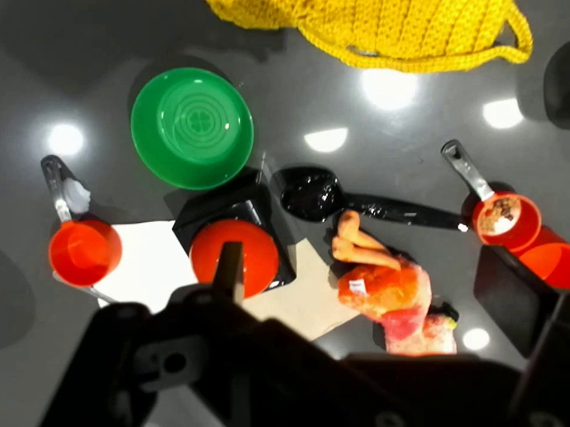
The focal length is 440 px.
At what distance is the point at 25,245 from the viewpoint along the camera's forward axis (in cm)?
53.5

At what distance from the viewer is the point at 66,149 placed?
0.48 meters

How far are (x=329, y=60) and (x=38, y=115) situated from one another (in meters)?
0.32

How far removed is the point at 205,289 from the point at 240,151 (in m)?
0.35

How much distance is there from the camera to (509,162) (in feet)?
1.57

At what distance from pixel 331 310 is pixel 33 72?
43.2 centimetres

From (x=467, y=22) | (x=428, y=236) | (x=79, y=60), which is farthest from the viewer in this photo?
(x=428, y=236)

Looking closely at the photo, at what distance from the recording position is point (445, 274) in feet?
1.75

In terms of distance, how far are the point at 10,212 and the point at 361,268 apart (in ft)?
1.38

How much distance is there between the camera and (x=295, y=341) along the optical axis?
0.09 m

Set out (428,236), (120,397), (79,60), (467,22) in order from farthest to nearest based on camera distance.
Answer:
(428,236)
(79,60)
(467,22)
(120,397)

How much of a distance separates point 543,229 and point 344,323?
0.860 feet

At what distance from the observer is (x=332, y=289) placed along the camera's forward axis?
0.54 metres

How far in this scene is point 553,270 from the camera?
0.51 meters

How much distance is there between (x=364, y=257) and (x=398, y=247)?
56 millimetres

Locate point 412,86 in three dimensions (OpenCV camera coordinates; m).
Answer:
(0.130, -0.131, 0.447)

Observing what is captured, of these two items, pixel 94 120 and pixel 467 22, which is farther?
pixel 94 120

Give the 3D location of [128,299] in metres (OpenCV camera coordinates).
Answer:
(-0.203, 0.112, 0.563)

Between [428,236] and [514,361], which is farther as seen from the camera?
[514,361]

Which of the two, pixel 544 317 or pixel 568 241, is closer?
pixel 544 317

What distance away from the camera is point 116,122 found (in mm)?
470

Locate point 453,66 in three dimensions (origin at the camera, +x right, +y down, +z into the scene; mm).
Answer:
(160, -140, 415)

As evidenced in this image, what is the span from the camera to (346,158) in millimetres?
480
